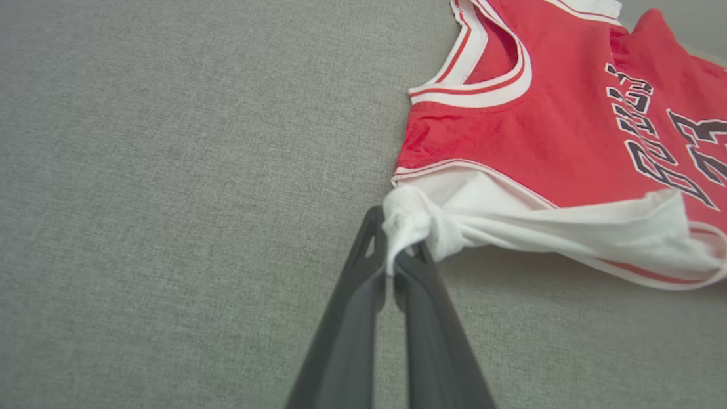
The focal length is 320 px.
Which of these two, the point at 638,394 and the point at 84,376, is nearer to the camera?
the point at 84,376

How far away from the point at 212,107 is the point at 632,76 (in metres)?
0.35

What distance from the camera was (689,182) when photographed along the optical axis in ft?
0.67

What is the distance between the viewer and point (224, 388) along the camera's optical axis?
147 millimetres

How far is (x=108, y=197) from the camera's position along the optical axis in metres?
0.17

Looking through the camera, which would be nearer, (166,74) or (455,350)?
(455,350)

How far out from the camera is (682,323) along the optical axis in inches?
7.12

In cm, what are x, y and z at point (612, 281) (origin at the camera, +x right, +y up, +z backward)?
(15.2, -4.7, -18.6)

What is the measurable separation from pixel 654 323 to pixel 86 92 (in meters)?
0.37

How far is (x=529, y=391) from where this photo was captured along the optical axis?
161 millimetres

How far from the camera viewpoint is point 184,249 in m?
0.17

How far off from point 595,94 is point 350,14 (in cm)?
20.9

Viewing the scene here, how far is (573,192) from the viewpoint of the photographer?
0.19 meters

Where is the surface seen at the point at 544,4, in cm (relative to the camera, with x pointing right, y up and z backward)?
(18.3, 20.2, -30.1)

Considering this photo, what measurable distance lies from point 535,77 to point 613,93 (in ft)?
0.23

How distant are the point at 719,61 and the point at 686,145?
0.835 ft

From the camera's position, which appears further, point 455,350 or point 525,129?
point 525,129

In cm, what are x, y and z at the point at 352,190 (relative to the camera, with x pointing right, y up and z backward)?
(-0.6, 0.9, -18.8)

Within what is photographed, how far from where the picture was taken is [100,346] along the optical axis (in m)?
0.15

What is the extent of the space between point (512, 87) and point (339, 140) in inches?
5.51

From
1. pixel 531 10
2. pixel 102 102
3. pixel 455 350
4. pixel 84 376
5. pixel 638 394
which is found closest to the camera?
pixel 455 350

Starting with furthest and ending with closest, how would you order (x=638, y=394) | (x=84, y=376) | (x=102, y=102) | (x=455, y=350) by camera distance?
(x=102, y=102), (x=638, y=394), (x=84, y=376), (x=455, y=350)

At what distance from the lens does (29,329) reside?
0.14 metres
